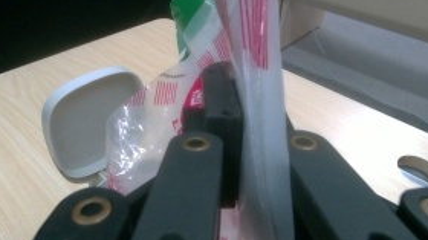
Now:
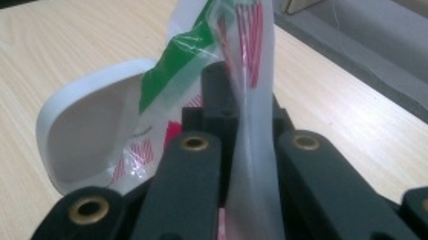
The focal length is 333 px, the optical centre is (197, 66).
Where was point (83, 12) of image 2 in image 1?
[77, 65]
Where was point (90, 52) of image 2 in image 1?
hidden
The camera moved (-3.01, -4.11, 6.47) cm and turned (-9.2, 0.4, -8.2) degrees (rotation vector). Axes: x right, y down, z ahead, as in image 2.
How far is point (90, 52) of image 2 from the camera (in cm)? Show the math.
In image 1: hidden, so can't triangulate
Estimated depth ≈ 42.4 cm
